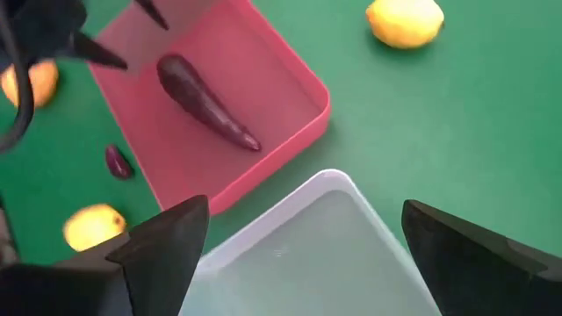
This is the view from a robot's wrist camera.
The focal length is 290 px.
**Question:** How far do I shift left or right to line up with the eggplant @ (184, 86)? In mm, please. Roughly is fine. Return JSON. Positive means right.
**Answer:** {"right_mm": -120}

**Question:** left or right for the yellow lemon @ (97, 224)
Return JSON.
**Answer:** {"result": "left"}

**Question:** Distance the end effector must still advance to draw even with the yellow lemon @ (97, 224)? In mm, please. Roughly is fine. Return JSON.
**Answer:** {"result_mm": 168}

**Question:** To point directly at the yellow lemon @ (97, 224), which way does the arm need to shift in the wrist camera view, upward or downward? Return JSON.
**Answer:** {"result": "down"}

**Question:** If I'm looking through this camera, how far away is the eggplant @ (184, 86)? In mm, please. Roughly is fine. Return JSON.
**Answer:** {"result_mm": 318}

